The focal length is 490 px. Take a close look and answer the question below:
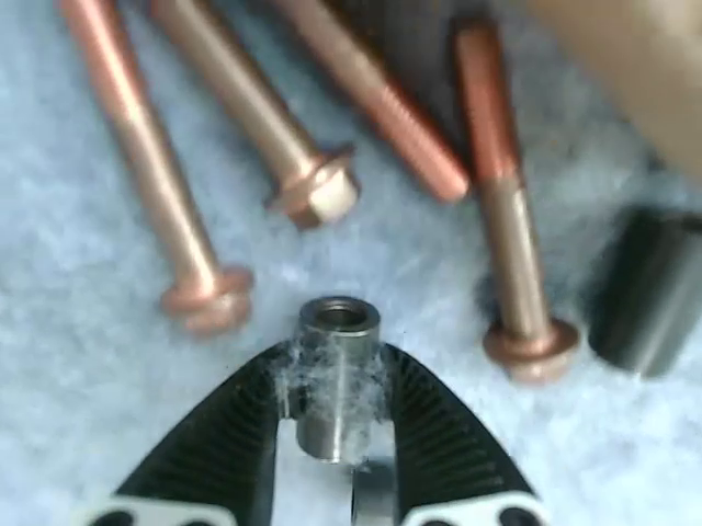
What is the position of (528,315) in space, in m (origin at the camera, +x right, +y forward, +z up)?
(0.033, 0.100, -0.010)

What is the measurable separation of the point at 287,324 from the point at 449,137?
5.6cm

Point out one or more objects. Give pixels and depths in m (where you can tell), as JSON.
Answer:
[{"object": "dark sleeve", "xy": [648, 290], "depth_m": 0.099}, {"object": "cardboard box", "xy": [625, 65]}, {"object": "metal sleeve", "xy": [337, 328], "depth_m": 0.100}, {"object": "carpet", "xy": [66, 362], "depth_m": 0.123}]

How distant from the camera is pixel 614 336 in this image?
0.107 metres

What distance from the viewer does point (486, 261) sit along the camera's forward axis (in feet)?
0.353

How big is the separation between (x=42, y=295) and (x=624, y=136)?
0.128 meters

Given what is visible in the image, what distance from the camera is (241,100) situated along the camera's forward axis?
8.3 centimetres

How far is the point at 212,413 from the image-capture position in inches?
3.71

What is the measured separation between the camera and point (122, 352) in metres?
0.121

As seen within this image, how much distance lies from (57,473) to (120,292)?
0.071 m

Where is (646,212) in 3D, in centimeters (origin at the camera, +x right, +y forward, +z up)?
(5.8, 10.1, 1.0)

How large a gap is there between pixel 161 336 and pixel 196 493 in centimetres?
4.9

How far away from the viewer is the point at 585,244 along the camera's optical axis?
0.105m

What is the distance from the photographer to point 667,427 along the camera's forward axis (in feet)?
0.429

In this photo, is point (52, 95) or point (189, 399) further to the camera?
point (189, 399)

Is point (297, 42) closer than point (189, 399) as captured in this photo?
Yes

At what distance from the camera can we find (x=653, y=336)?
0.332ft

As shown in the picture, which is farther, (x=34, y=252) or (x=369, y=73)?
(x=34, y=252)
